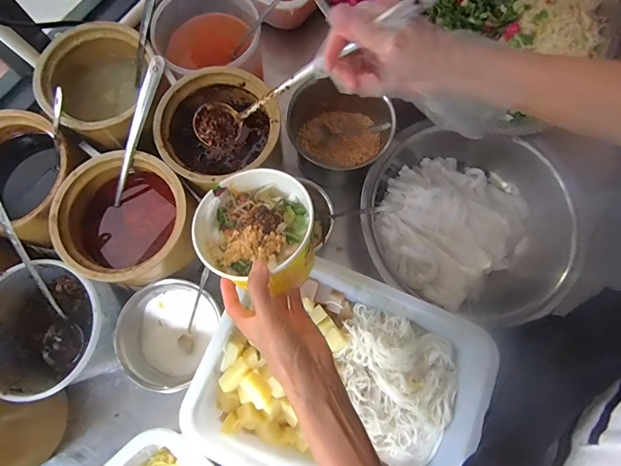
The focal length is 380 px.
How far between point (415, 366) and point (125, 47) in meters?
0.601

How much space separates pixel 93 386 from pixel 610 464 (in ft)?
2.024

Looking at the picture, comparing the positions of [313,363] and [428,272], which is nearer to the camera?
[313,363]

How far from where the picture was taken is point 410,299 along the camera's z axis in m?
0.490

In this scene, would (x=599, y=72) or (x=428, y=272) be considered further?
(x=428, y=272)

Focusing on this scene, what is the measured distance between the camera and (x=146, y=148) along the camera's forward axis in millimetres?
470

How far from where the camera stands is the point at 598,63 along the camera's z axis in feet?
1.086

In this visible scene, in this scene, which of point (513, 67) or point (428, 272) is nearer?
point (513, 67)

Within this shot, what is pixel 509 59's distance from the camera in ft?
1.093

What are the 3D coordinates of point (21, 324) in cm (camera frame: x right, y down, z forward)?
(-38.9, 12.3, 50.5)

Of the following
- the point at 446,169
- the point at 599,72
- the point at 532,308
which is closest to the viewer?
the point at 599,72

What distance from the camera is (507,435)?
0.875 feet

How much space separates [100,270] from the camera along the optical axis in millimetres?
446

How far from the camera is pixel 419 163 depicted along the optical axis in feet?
2.084

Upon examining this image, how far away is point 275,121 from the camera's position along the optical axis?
0.483 metres

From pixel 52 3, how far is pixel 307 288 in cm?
245.3

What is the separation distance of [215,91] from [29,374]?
45.9cm

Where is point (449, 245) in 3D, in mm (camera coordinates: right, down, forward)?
(206, 17, 572)

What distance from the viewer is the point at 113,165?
47.8cm

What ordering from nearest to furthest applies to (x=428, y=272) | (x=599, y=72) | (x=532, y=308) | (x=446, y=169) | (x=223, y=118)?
(x=599, y=72)
(x=223, y=118)
(x=532, y=308)
(x=428, y=272)
(x=446, y=169)

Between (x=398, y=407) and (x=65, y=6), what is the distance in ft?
8.642

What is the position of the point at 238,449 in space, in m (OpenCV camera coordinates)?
(-0.087, 0.260, 0.462)

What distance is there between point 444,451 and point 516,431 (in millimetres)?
266
